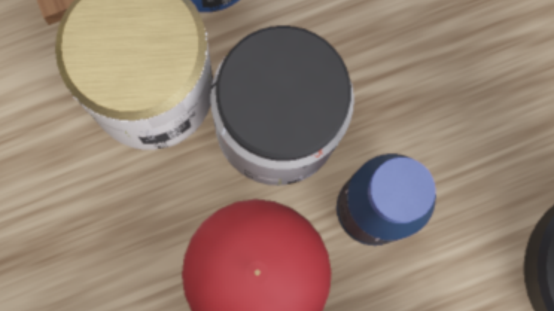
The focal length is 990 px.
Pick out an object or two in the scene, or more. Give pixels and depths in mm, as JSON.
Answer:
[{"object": "bottle", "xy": [386, 200], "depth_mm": 468}, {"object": "can", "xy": [137, 60], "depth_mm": 475}, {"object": "jar", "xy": [280, 104], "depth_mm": 477}]

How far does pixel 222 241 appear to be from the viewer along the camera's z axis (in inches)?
19.95

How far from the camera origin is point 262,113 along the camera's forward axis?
0.476 meters

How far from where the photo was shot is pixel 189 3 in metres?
0.482

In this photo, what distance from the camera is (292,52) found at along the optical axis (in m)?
0.481

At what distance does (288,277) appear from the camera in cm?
50.2
